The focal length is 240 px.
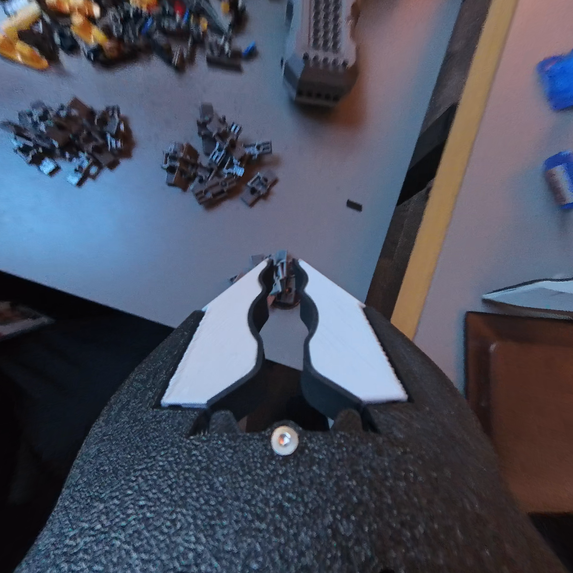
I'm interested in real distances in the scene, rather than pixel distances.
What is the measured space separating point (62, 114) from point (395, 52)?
0.312 m

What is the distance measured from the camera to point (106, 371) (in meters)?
0.289

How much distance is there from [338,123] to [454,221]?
154 millimetres

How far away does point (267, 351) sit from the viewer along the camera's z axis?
21.3 cm

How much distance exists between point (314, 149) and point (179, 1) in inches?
6.95

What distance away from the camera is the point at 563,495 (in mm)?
140

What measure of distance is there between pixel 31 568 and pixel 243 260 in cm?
19.0

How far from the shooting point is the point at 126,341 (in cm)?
31.1

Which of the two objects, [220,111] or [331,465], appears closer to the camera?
[331,465]

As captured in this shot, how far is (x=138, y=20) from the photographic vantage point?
0.694 ft

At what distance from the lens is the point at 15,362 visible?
0.869 ft

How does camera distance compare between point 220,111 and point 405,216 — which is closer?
point 220,111

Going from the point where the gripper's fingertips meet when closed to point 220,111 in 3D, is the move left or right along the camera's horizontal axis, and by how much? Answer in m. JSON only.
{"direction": "left", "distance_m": 0.060}

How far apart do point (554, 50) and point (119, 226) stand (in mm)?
354

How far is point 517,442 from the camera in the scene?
0.139 m

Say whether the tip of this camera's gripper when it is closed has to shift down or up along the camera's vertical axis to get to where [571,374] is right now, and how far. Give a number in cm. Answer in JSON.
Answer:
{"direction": "down", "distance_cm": 6.8}

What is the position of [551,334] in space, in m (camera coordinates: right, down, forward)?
(0.168, 0.030, 0.152)

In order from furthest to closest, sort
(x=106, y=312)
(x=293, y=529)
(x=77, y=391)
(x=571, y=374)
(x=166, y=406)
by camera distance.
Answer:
1. (x=106, y=312)
2. (x=77, y=391)
3. (x=571, y=374)
4. (x=166, y=406)
5. (x=293, y=529)

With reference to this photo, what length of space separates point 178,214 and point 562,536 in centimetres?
36.7

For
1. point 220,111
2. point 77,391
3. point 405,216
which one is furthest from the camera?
point 405,216

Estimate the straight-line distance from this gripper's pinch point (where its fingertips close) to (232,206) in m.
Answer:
0.100

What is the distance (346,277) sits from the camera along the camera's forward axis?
0.228 m

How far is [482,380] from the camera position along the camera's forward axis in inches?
5.61

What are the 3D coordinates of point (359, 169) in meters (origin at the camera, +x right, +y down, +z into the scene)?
(0.071, -0.114, 0.236)

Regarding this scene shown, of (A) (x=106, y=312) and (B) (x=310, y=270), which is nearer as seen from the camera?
(B) (x=310, y=270)

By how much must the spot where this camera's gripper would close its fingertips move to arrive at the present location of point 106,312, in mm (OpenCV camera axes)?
(-257, 52, 191)

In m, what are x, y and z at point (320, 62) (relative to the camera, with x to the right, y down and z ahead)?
(0.028, -0.181, 0.194)
